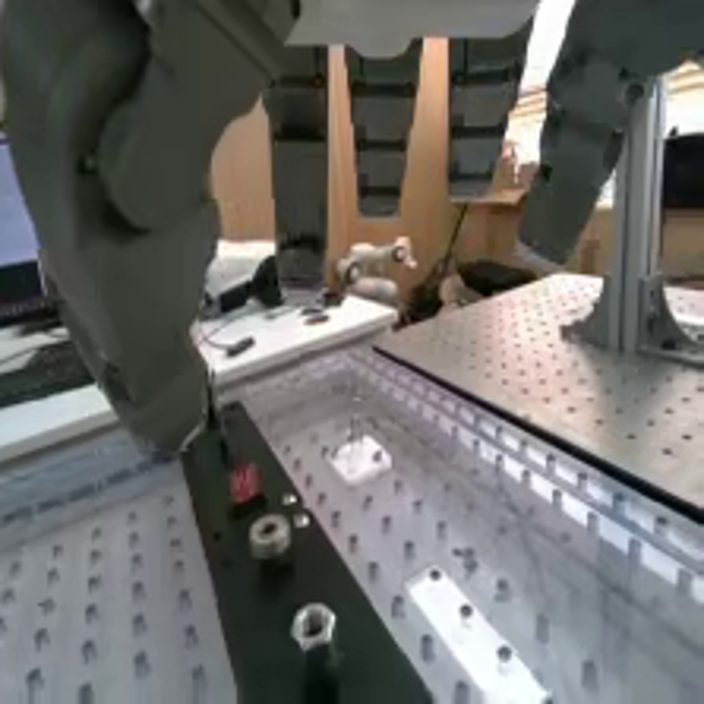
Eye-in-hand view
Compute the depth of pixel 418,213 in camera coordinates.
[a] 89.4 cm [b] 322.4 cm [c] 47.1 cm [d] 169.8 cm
b
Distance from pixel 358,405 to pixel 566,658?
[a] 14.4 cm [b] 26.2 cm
b
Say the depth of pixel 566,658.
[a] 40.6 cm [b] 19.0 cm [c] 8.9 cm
b
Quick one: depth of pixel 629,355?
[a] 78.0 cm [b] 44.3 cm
b
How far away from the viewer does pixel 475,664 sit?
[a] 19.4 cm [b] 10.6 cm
a
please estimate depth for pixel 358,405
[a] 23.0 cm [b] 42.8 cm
b
